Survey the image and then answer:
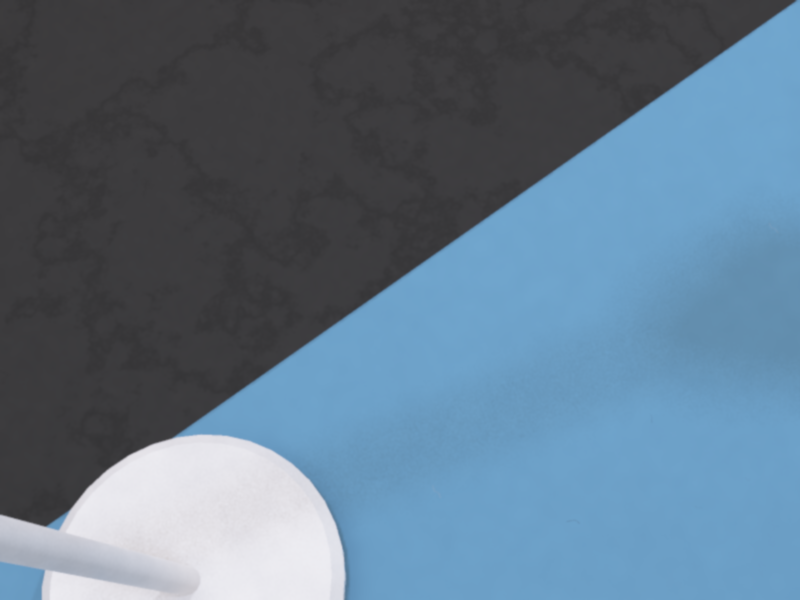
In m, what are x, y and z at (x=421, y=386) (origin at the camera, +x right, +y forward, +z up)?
(0.010, 0.444, -0.040)

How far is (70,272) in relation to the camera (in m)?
1.410

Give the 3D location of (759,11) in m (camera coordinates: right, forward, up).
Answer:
(0.603, 1.610, 0.484)

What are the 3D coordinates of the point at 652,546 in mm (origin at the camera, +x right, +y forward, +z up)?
(108, 412, -106)

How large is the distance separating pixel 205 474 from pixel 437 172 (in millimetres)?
1114

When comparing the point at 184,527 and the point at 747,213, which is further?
the point at 747,213

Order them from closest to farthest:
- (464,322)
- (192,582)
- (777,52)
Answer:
(192,582) → (464,322) → (777,52)

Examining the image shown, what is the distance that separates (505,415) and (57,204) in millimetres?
1186

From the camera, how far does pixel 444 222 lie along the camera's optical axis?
4.733 feet

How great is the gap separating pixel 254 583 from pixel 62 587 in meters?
0.078

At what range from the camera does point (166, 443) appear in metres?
0.417

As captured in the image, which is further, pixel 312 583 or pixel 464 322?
pixel 464 322

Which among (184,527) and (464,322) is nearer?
(184,527)

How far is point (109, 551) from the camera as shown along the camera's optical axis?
1.035ft

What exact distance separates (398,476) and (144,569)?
0.413ft

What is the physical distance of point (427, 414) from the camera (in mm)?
438

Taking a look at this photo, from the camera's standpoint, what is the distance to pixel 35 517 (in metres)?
1.259

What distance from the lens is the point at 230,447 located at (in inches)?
16.27

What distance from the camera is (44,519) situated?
125.8 centimetres

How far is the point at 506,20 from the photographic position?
1605 mm

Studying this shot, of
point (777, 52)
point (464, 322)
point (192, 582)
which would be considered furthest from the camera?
point (777, 52)

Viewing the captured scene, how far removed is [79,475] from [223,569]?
3.174ft

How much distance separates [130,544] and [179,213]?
110.3cm
